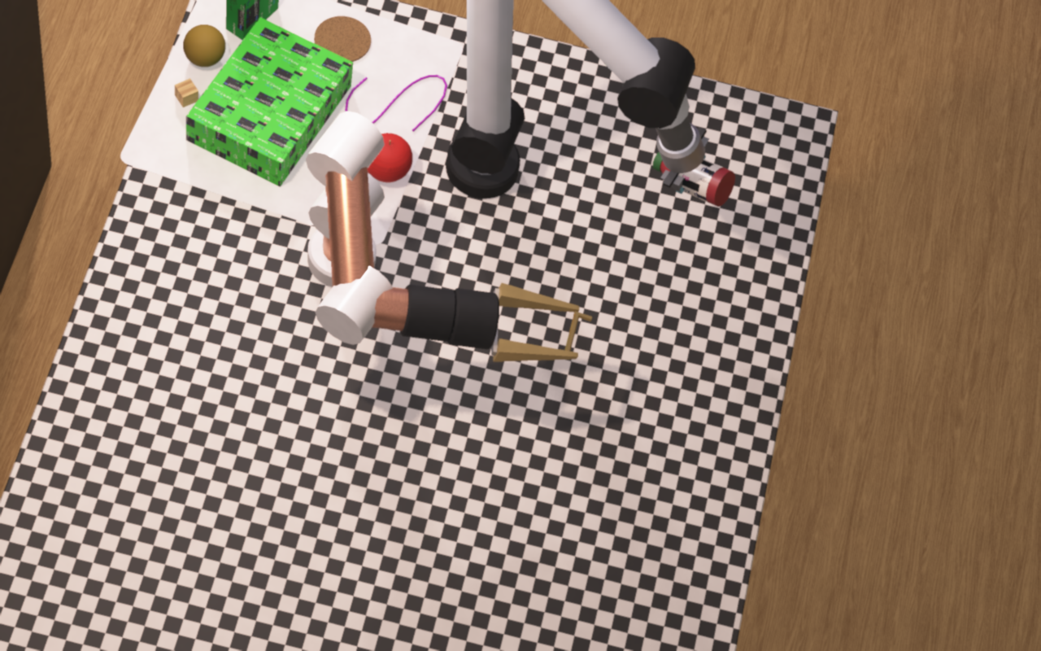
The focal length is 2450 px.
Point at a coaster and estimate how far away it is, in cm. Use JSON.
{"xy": [343, 37], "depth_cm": 391.0}
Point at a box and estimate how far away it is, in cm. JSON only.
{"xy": [269, 102], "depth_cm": 375.5}
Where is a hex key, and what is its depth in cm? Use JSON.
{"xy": [573, 327], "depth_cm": 349.7}
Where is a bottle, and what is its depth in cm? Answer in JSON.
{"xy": [704, 181], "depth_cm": 360.4}
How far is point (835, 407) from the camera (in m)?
4.549
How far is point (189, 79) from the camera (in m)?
3.805
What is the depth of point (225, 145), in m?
3.734
